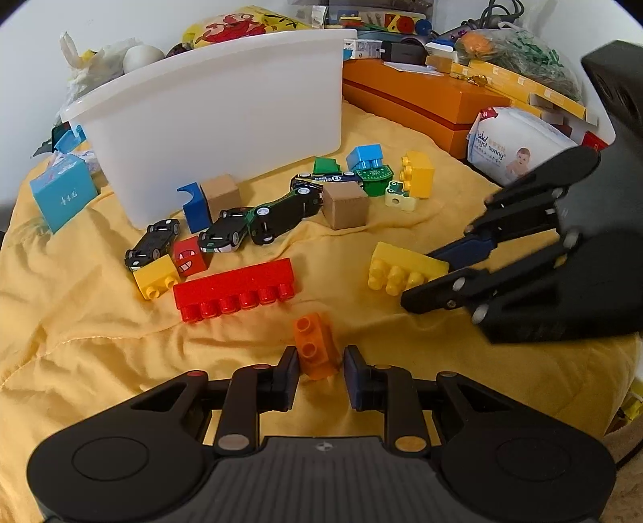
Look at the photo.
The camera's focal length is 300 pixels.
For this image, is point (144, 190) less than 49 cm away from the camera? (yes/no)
yes
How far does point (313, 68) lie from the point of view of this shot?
about 0.220 m
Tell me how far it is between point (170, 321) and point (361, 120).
about 0.373 m
